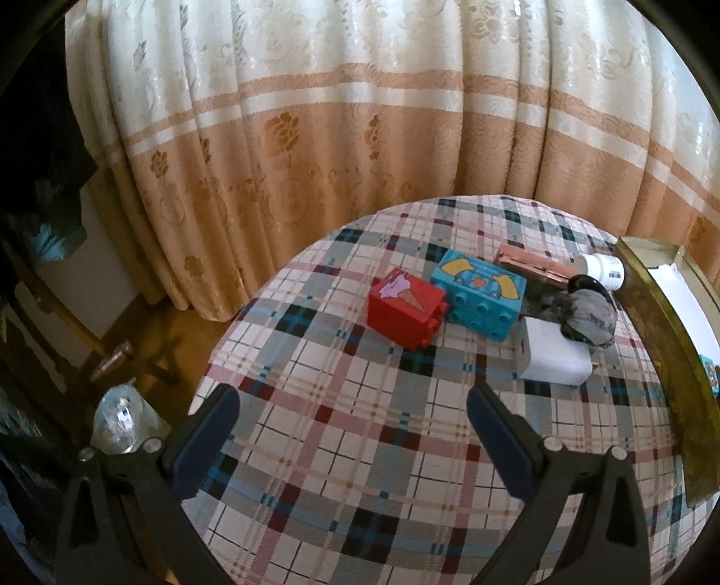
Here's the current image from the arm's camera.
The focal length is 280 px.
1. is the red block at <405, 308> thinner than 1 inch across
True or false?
false
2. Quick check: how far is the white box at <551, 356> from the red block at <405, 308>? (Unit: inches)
approximately 3.8 inches
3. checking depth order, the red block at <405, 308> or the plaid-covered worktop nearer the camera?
the plaid-covered worktop
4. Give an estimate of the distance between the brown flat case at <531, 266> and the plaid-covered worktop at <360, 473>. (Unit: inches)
approximately 6.7 inches
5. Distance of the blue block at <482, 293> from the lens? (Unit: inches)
approximately 6.3 inches
